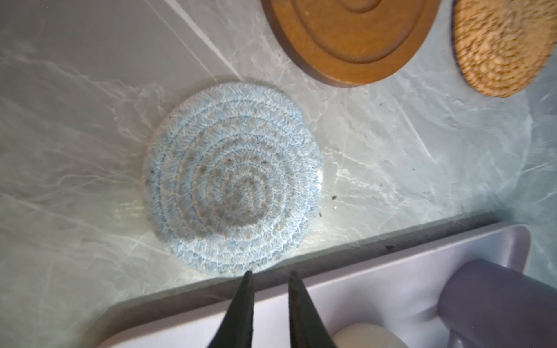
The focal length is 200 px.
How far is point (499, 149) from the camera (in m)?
0.172
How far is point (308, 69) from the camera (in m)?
0.109
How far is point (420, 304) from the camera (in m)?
0.185
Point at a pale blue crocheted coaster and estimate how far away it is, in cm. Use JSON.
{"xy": [232, 178], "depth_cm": 11.2}
